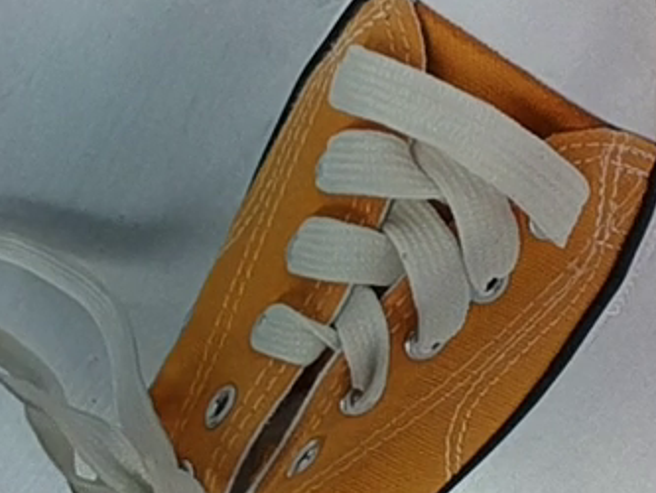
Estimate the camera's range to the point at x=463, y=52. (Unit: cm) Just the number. 12.5
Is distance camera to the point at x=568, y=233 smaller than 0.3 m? Yes.
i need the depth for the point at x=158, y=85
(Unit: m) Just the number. 0.194
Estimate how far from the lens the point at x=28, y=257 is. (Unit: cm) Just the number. 20.5
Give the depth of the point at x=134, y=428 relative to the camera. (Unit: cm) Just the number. 12.3
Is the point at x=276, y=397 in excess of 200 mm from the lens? No.
